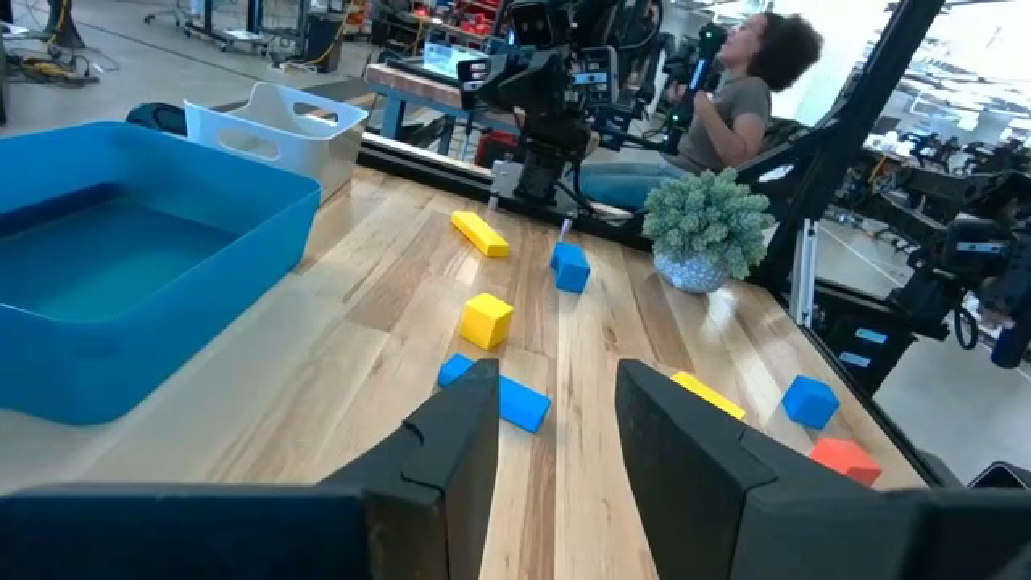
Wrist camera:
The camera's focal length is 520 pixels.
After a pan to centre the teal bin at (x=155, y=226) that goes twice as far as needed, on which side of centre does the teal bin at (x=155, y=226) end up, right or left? right
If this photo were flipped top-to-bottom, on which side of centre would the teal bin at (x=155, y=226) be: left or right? left
